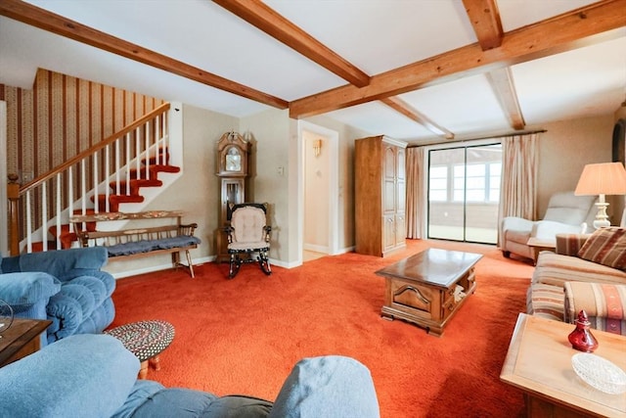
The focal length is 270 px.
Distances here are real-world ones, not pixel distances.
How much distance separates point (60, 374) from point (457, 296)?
8.47ft

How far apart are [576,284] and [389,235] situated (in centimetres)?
335

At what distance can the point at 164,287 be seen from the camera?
298 cm

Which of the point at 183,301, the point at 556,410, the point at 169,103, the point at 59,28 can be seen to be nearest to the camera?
the point at 556,410

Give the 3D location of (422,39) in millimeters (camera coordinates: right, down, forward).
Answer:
(919, -1427, 2254)

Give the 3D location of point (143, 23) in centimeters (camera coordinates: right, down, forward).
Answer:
(-128, -140, 202)

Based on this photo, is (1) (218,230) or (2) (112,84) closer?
(2) (112,84)

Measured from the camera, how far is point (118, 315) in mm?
2266

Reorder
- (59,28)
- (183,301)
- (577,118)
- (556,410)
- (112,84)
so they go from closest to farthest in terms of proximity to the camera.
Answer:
1. (556,410)
2. (59,28)
3. (183,301)
4. (112,84)
5. (577,118)

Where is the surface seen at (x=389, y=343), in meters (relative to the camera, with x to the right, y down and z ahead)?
(0.54, 0.95, 1.89)

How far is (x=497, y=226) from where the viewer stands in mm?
5316

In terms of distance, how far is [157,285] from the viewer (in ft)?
9.97

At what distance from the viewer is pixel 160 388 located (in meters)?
0.83

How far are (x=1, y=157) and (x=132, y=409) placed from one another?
3.89 m

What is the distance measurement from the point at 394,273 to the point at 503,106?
10.8 ft

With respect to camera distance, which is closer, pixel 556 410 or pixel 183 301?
pixel 556 410

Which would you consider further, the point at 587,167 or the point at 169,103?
the point at 169,103

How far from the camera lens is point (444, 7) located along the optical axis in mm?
1845

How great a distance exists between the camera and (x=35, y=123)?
342 centimetres

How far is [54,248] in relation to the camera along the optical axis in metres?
3.08

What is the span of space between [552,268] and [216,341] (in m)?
2.56

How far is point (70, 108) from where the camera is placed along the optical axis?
3.72 metres

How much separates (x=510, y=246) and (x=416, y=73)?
3305 mm
